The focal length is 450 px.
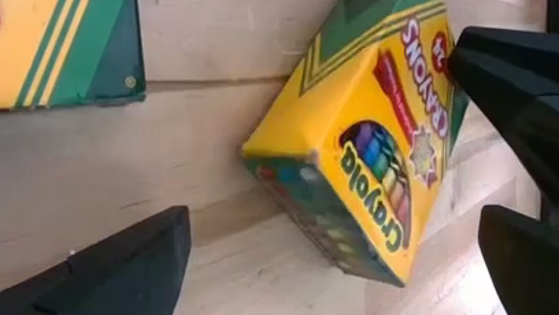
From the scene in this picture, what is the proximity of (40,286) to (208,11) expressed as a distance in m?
0.081

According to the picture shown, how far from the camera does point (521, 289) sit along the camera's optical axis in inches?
3.52

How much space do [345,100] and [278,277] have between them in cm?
6.7

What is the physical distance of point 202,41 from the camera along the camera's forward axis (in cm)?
12.0

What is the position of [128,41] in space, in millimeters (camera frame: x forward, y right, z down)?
(95, -32, -25)

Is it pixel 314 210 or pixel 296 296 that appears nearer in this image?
pixel 314 210

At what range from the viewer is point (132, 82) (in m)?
0.097

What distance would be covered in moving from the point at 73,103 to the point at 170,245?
34mm

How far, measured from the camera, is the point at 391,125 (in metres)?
0.139

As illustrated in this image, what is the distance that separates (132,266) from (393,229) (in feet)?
0.294

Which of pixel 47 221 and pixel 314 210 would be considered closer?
pixel 47 221

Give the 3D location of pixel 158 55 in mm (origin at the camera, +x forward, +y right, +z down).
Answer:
(111, -30, -25)

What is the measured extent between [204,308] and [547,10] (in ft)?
1.308

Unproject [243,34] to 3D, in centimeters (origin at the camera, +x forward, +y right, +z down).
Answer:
(13.0, -1.1, -3.6)

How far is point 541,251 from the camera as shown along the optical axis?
8.3cm

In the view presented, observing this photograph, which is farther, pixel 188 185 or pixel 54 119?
pixel 188 185

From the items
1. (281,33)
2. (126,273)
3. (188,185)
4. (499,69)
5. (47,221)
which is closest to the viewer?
(126,273)

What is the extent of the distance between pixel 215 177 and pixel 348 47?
56 mm

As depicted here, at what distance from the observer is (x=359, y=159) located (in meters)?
0.126

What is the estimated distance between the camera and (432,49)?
0.163m

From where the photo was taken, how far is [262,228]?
0.144 meters

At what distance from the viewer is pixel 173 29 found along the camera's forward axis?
113 mm

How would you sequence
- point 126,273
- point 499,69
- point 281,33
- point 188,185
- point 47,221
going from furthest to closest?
1. point 499,69
2. point 281,33
3. point 188,185
4. point 47,221
5. point 126,273
